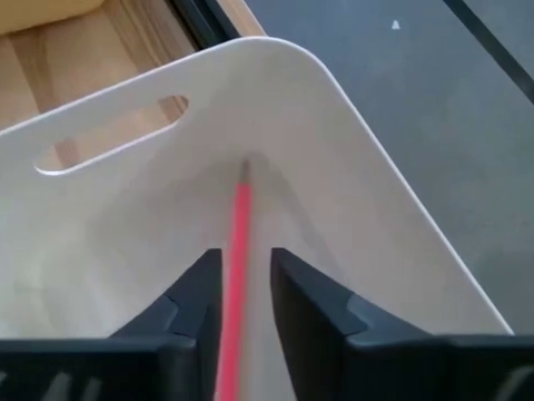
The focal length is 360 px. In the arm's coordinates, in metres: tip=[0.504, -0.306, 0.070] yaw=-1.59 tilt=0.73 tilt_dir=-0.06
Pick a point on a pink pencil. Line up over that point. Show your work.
Pink pencil: pixel (239, 262)
Spot straight below the gripper: (234, 289)
Gap right in the picture ≈ 0.003 m
Gap up in the picture ≈ 0.012 m
Picture right, in the arm's axes = (cos(yaw), sin(yaw)) = (cos(-1.59), sin(-1.59)) = (-0.019, -1.000)
Picture up, in the arm's axes = (-sin(yaw), cos(yaw)) = (1.000, -0.019)
Move = gap right × picture right + gap up × picture up = 0.003 × (-0.019, -1.000) + 0.012 × (1.000, -0.019) = (0.012, -0.003) m
Target = tip + move = (0.504, -0.306) + (0.012, -0.003) = (0.516, -0.309) m
Distance to move = √(0.012² + (-0.003)²) = 0.012 m
Lined up already (within 0.02 m)? 0.012 < 0.02, so yes
